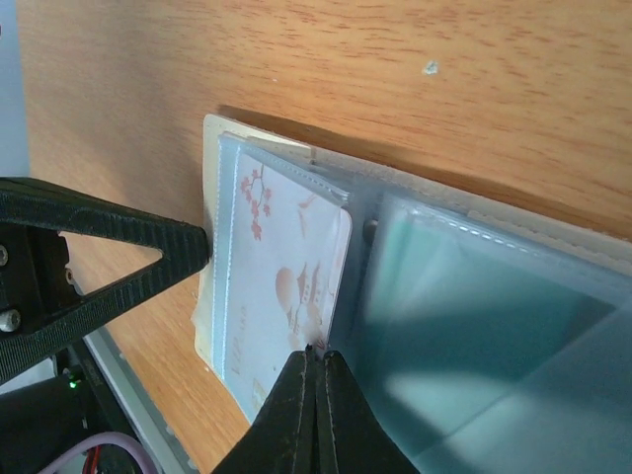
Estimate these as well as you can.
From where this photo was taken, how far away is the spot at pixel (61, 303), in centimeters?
14.9 centimeters.

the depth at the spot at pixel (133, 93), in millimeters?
Its depth is about 194 millimeters.

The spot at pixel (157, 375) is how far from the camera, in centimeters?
22.2 centimeters.

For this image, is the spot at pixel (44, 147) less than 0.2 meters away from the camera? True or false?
false

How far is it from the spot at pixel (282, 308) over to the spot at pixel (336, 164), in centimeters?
Close to 4.0 centimeters.

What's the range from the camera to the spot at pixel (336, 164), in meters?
I'd say 0.102 meters.

